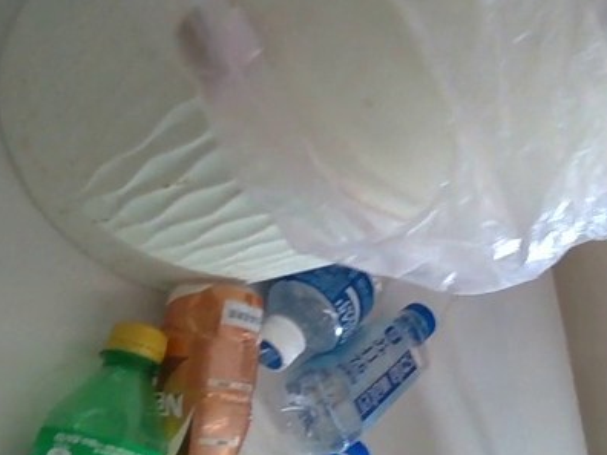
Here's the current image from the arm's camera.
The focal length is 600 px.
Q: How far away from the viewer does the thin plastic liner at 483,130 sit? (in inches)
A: approx. 6.2 in
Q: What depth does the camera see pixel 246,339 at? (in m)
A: approx. 0.339 m
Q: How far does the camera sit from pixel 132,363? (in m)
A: approx. 0.314 m
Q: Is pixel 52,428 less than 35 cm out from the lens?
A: yes
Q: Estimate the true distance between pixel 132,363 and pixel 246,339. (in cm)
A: approx. 6.1 cm
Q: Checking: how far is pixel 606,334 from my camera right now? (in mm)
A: approx. 770 mm
